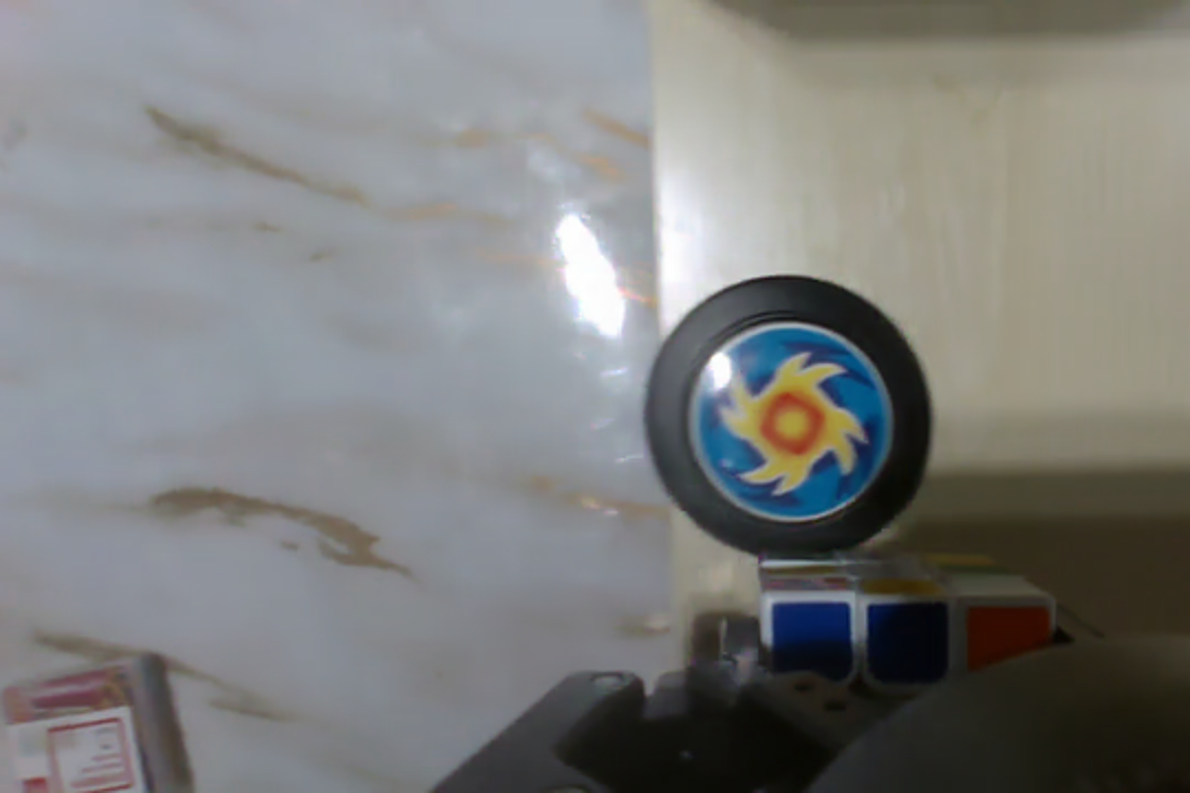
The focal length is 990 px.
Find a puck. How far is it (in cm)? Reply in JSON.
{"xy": [785, 393], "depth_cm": 24.8}
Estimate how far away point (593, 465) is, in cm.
41.1
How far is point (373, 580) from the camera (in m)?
0.41
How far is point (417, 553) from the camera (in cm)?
41.0
